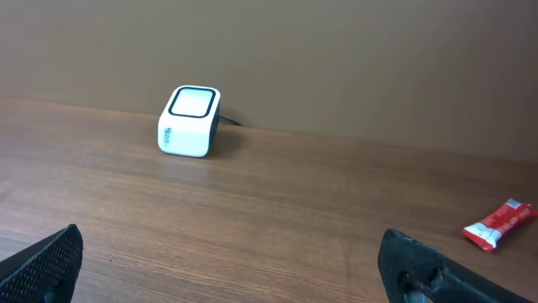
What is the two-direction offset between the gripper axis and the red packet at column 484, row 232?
right by 30.4 centimeters, then down by 19.3 centimeters
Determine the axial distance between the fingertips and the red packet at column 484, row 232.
21.5 centimeters
